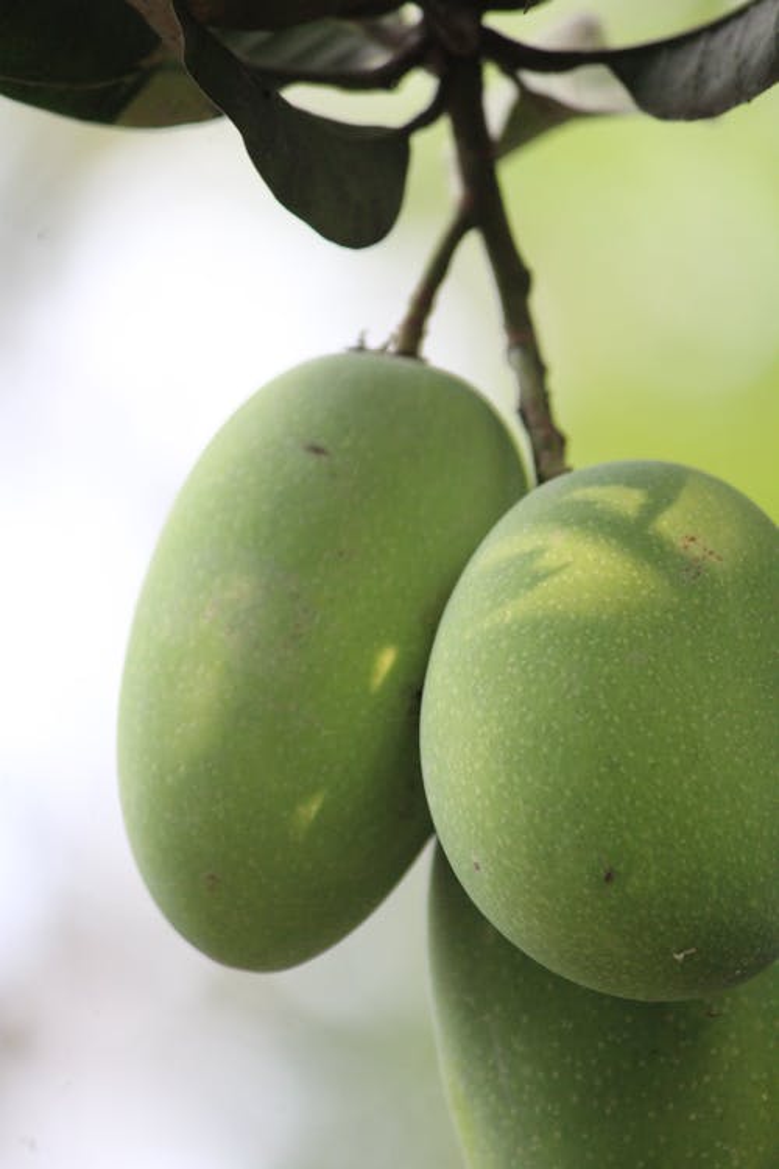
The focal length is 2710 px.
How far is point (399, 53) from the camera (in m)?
0.53
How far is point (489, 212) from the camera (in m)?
0.53
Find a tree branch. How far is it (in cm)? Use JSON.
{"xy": [502, 262], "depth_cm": 52.1}
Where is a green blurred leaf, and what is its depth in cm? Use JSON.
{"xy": [563, 89], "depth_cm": 54.9}
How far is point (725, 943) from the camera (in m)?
0.42
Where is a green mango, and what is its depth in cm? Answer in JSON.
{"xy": [301, 652], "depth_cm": 46.5}
